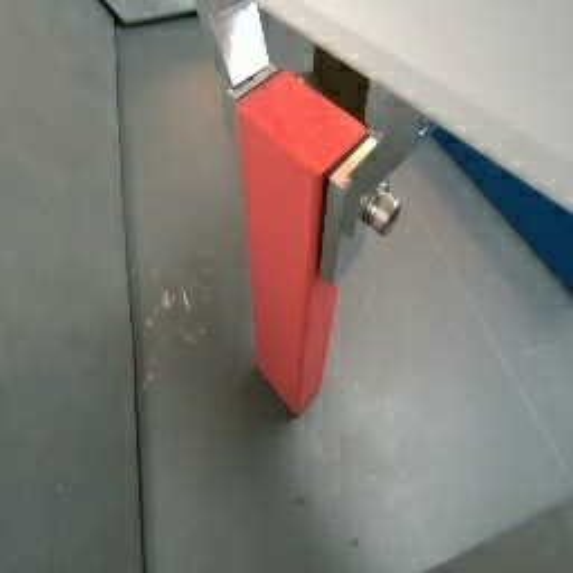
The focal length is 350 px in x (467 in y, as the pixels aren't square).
**Question:** The spot at (115, 545) nearer to the lens than the spot at (79, 265)? True or false?
**Answer:** True

**Question:** For the log: distance between the spot at (79, 428) and the spot at (79, 265)? Tell me briefly.
**Answer:** I'd say 0.090 m.

**Question:** Please compute the straight-line distance between the spot at (370, 551) and the spot at (204, 287). Tell me briefly.
**Answer:** Looks like 0.175 m.

**Question:** I need the actual distance from the spot at (301, 88) to the spot at (36, 426), not the on-screen one. Tell me briefly.
**Answer:** Roughly 0.177 m in a straight line.

